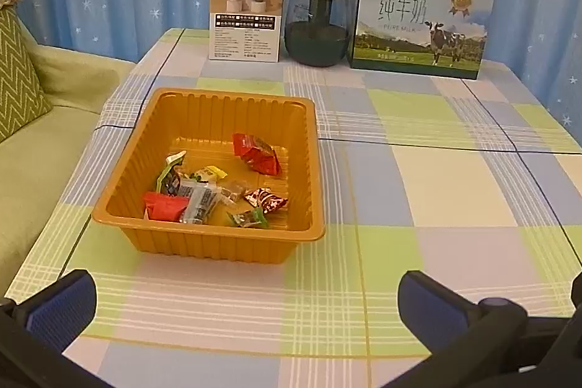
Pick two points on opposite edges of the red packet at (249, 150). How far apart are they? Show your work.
Physical size ≈ 7.0 cm
Opposite edges: (232, 139), (280, 169)
Size in pixels = √((280 − 232)² + (169 − 139)²) = 57 px
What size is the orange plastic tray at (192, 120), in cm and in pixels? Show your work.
Physical size ≈ 21.3 cm
Opposite edges: (115, 166), (320, 183)
Size in pixels = √((320 − 115)² + (183 − 166)²) = 206 px
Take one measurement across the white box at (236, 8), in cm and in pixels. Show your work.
Physical size ≈ 13.2 cm
Opposite edges: (209, 7), (281, 10)
Size in pixels = √((281 − 209)² + (10 − 7)²) = 72 px
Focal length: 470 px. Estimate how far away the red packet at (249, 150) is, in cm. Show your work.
Depth = focal length × physical size ÷ size in pixels = 470 × 7.0 ÷ 57 = 57.7 cm
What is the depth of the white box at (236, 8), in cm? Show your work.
Depth = focal length × physical size ÷ size in pixels = 470 × 13.2 ÷ 72 = 86.2 cm
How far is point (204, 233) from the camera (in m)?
0.40
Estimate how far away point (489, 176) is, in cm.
59.3
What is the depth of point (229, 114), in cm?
62.2
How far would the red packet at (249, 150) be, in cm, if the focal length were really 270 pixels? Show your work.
Depth = focal length × physical size ÷ size in pixels = 270 × 7.0 ÷ 57 = 33.2 cm
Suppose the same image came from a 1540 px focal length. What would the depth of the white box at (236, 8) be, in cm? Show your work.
Depth = focal length × physical size ÷ size in pixels = 1540 × 13.2 ÷ 72 = 282.3 cm
